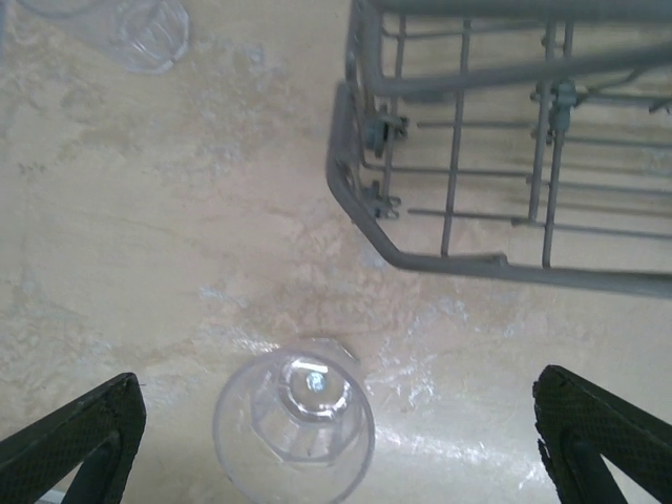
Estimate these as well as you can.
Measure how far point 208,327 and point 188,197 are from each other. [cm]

9.9 cm

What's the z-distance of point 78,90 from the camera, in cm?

32.7 cm

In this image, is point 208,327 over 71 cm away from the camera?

Nope

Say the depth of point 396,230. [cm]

29.3 cm

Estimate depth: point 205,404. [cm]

30.6 cm

